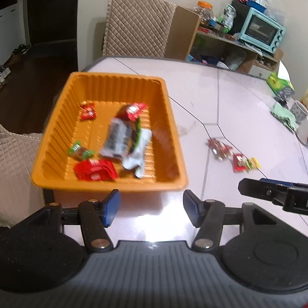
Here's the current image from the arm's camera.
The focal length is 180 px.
Question: Which has more distance from the camera: the surface at [13, 222] or the green cloth seen at [283, 114]? Answer in a sentence.
Answer: Of the green cloth seen at [283, 114] and the surface at [13, 222], the one sitting further away is the green cloth seen at [283, 114].

Question: How far is the green cloth seen at [283, 114] located from the surface at [185, 72]? Answer in a sentence.
Answer: The surface at [185, 72] lies at a distance from the green cloth seen at [283, 114] of about 413 mm.

Question: From where this photo was taken, how far away is the surface at [36, 50]? Answer in a sentence.
Answer: The camera sees the surface at [36, 50] at a depth of 1897 mm.

Question: In this picture, how far from the camera is the surface at [173, 66]? Answer in a sentence.
Answer: From the look of it, the surface at [173, 66] is 578 mm from the camera.

Question: The surface at [185, 72]: how much farther than the surface at [175, 257]? Answer in a sentence.
Answer: The difference in camera distance, the surface at [185, 72] minus the surface at [175, 257], is 511 mm.

Question: Depth to the surface at [166, 92], please. Answer in a sentence.
Answer: Relative to the camera, the surface at [166, 92] sits at a depth of 350 mm.

